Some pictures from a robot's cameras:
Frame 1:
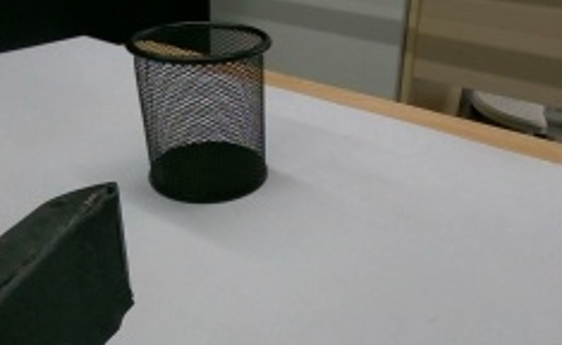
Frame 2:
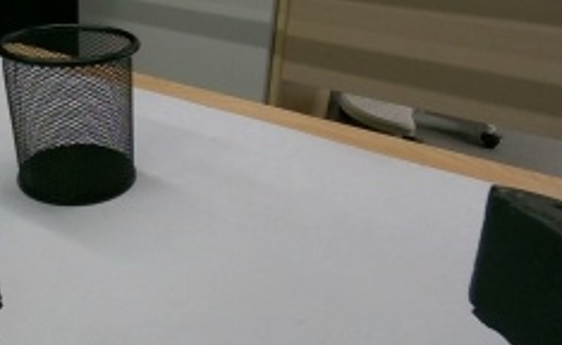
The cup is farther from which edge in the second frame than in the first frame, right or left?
Right

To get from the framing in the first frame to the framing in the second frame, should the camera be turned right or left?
Right

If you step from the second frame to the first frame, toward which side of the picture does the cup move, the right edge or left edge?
Right edge

